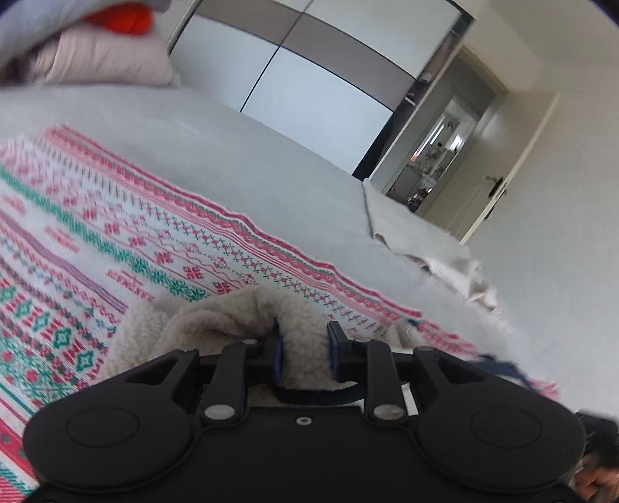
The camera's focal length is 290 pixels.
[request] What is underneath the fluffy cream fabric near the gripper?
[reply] A colourful patterned cloth
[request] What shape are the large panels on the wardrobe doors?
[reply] The wardrobe door panels are rectangular.
[request] distance camera the cream fleece garment at pixel (x=232, y=313)
[reply] 5.5 inches
[request] What distance separates pixel (x=142, y=459) from the camera?
[reply] 1.6 inches
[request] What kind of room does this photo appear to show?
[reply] It appears to show a bedroom with a bed and a wardrobe.
